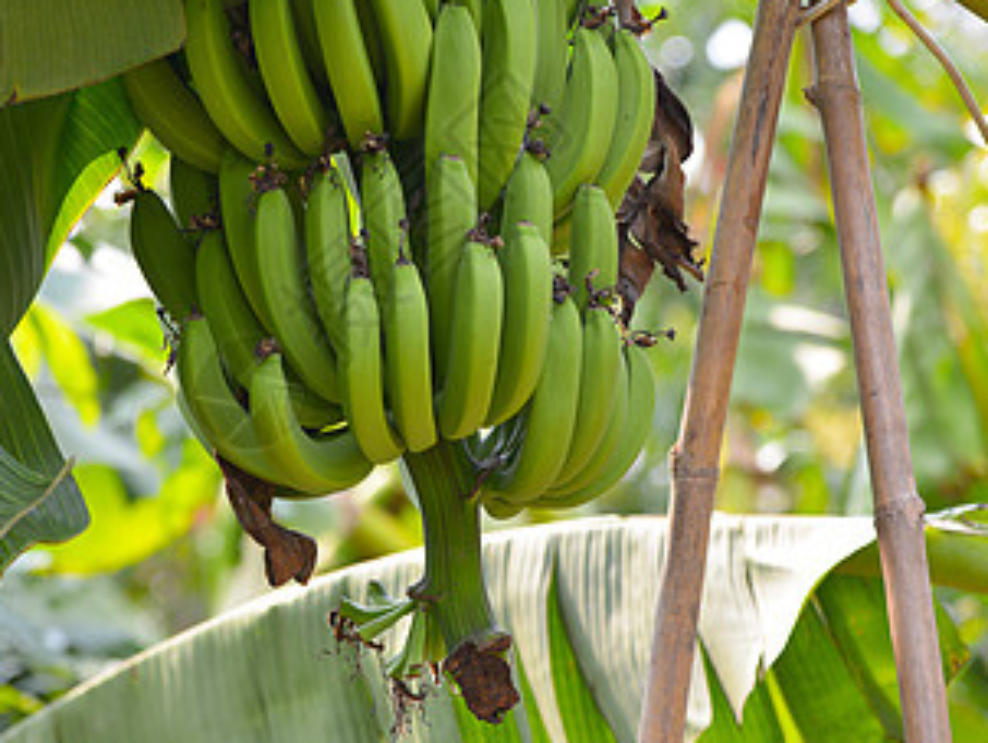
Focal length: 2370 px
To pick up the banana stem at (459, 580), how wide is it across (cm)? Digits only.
4.8

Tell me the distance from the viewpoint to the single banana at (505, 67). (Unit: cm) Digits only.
153.9

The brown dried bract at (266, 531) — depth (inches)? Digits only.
61.6

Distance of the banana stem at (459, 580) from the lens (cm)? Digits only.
153.7

